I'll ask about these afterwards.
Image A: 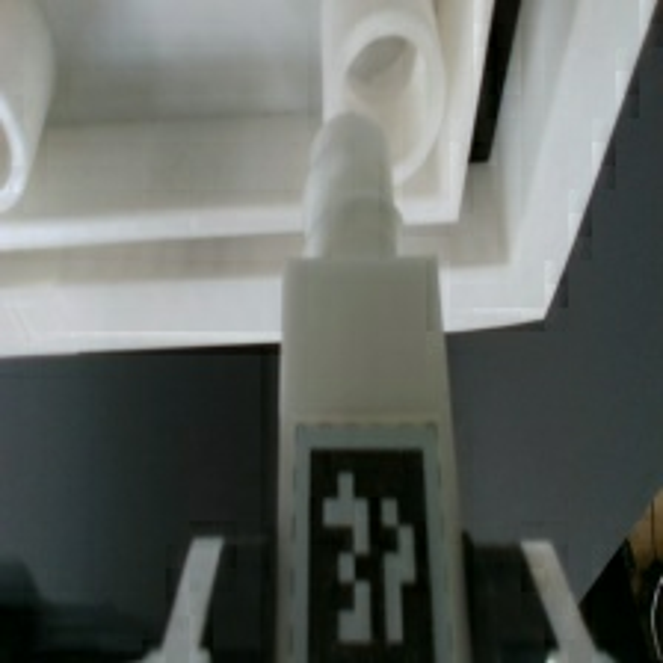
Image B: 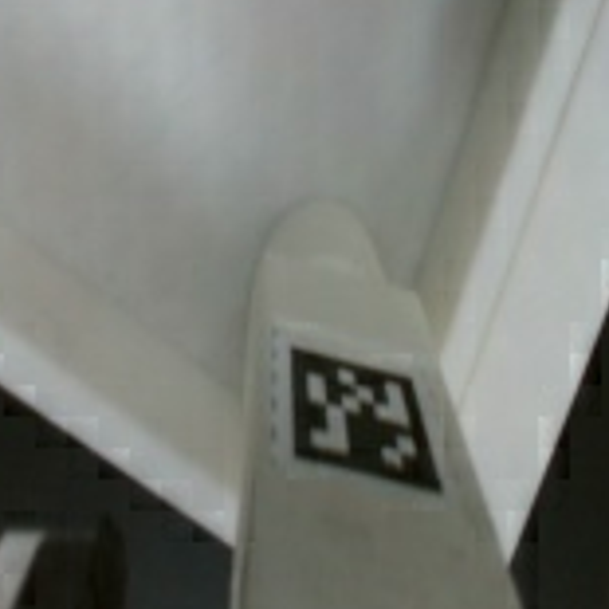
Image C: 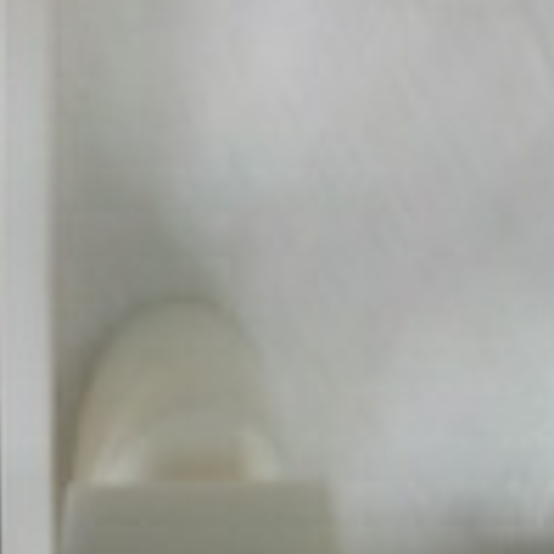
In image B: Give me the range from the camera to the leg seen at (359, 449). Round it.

Estimated at 8 cm.

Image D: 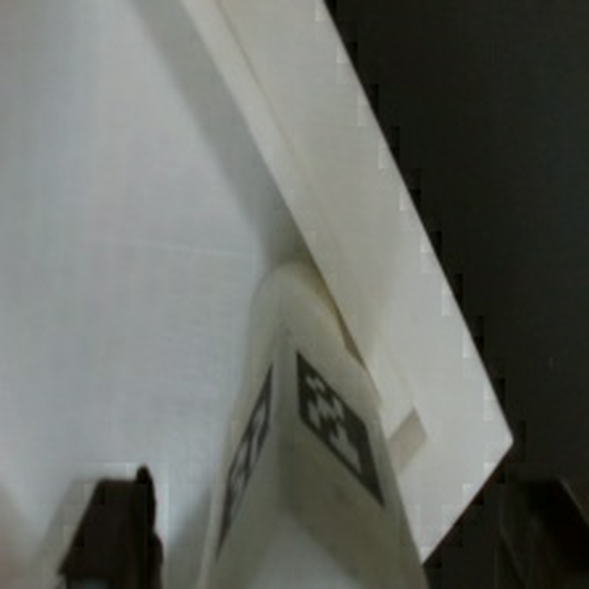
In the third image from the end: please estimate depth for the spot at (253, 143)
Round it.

The spot at (253, 143) sits about 14 cm away.

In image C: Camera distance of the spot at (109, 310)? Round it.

I'd say 14 cm.

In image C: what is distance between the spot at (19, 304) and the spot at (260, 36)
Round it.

~4 cm

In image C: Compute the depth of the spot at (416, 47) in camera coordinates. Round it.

The camera is 14 cm from the spot at (416, 47).

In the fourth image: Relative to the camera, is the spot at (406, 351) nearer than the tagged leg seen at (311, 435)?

No.

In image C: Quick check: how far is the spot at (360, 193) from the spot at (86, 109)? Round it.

Close to 4 cm.

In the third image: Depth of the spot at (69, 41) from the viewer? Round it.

13 cm.

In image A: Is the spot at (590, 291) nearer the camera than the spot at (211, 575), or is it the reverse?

the spot at (211, 575)

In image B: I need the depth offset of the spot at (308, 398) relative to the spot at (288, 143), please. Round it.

About -5 cm.

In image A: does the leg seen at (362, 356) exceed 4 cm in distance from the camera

Yes.

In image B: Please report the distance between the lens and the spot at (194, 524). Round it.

That's 16 cm.

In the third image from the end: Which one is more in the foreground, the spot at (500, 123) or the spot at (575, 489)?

It's the spot at (500, 123).

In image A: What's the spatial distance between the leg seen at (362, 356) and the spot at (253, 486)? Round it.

~21 cm

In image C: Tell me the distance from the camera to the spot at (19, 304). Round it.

The spot at (19, 304) sits about 13 cm away.

